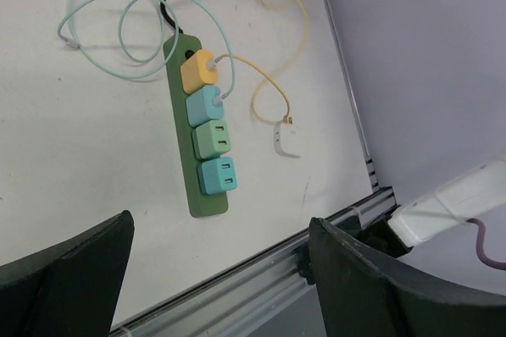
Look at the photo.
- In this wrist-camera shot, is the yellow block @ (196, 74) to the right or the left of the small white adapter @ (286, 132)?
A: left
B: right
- A
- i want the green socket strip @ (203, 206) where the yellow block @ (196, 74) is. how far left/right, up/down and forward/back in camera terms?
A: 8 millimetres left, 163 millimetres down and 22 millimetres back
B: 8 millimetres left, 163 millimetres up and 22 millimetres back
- B
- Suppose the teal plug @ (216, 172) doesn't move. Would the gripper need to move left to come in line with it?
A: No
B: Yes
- B
